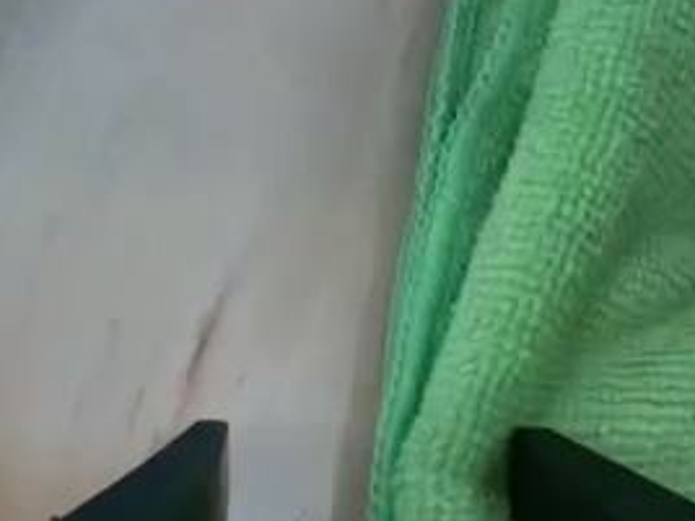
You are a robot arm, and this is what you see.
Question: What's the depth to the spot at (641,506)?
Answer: roughly 8.0 cm

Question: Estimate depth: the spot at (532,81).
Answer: roughly 12.9 cm

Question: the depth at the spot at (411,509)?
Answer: roughly 10.5 cm

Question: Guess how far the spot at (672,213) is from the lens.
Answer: roughly 12.6 cm

